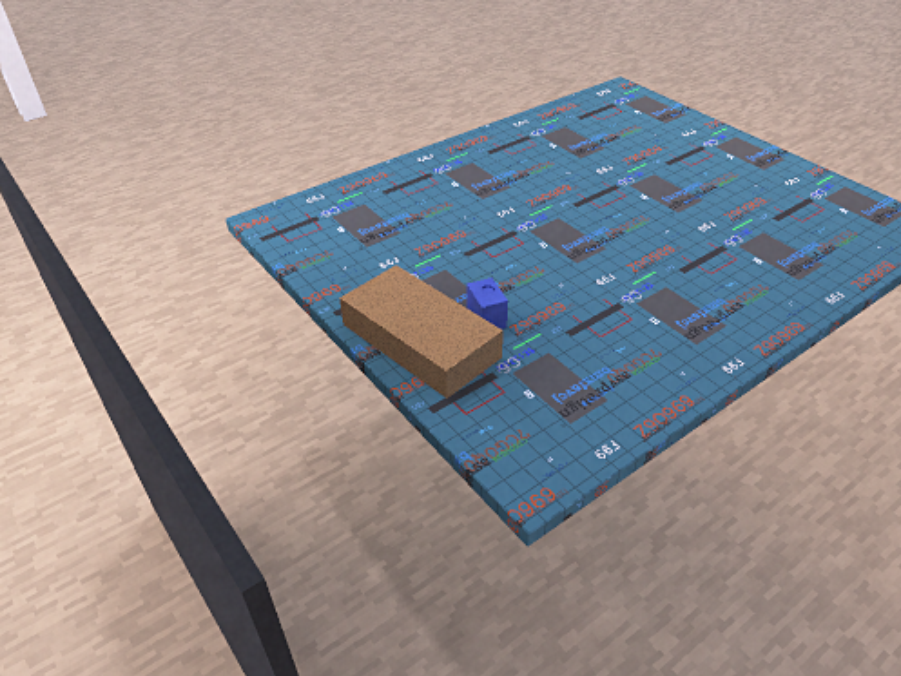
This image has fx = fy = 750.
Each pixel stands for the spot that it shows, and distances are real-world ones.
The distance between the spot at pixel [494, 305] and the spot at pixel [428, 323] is 10.6 cm.
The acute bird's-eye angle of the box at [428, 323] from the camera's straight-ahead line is 45°.
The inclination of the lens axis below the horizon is 42°.
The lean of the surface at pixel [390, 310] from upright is 90°.
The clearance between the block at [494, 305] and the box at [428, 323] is 1.7 cm.
